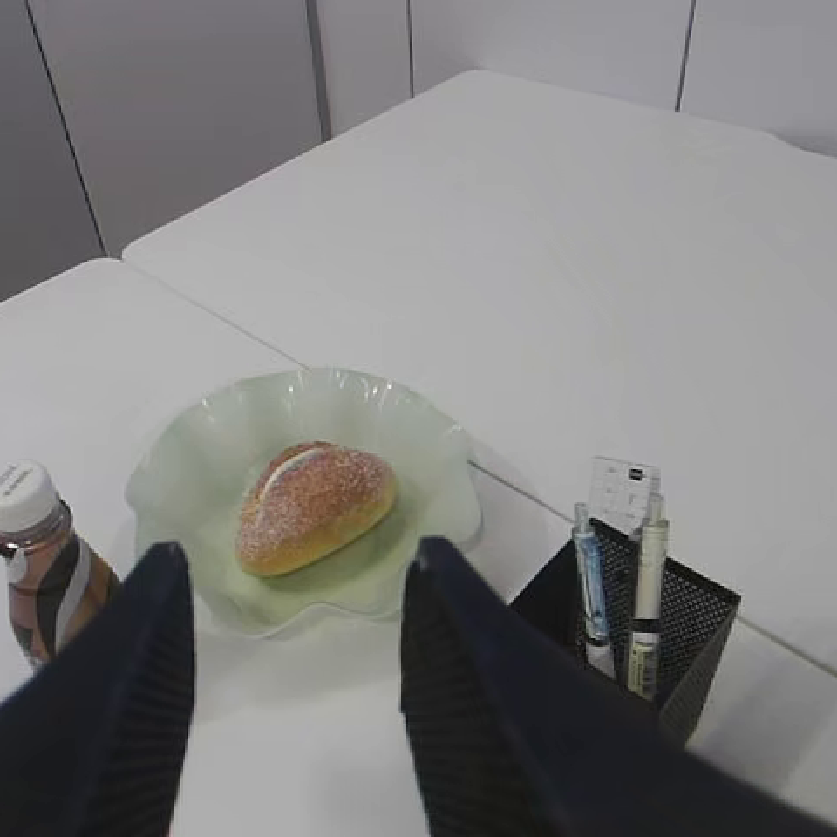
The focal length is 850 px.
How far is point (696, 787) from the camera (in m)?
0.064
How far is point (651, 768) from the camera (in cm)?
6.7
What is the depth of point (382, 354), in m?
0.713
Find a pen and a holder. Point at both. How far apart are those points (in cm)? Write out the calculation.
Pen: at (598, 644), depth ~ 39.5 cm
Holder: at (700, 609), depth ~ 38.7 cm
Offset across the image ~ 4.6 cm
Depth offset = 39.5 - 38.7 = 0.8 cm
Distance = sqrt(offset across the image**2 + depth offset**2) = sqrt(4.6**2 + 0.8**2) = 4.7 cm
